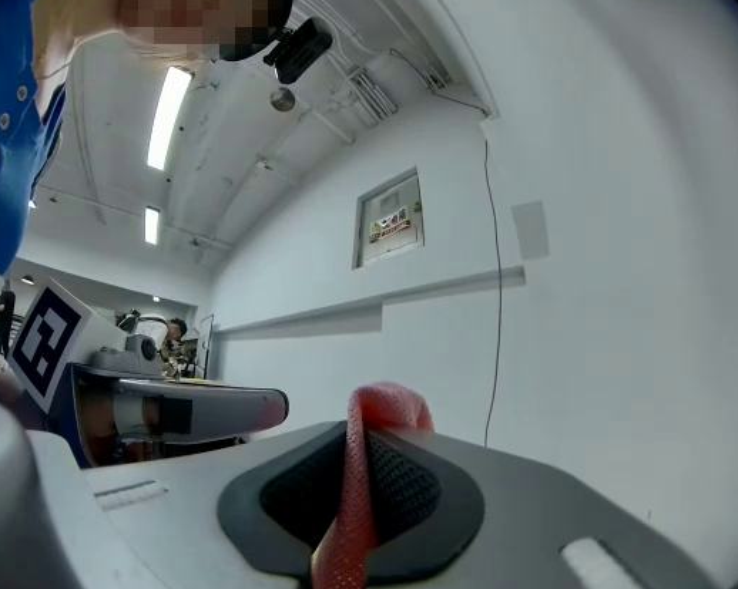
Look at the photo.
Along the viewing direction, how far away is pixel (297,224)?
The depth is 1.950 m.
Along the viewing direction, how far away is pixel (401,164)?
The depth is 1.247 m.
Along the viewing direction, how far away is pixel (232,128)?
The depth is 1.673 m.
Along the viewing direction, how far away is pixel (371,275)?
The depth is 1.155 m.
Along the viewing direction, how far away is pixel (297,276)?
The depth is 1.677 m.
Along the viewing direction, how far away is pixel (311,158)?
The depth is 1.996 m.
